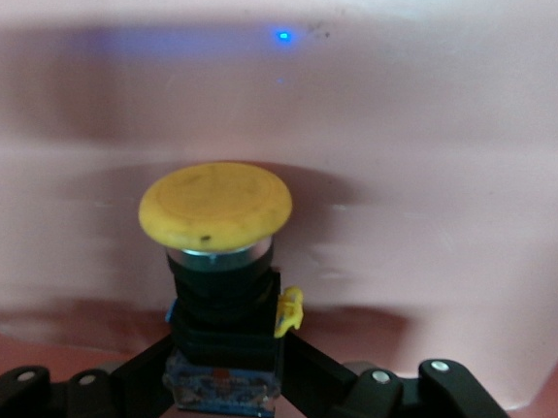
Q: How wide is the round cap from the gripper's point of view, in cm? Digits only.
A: 3.9
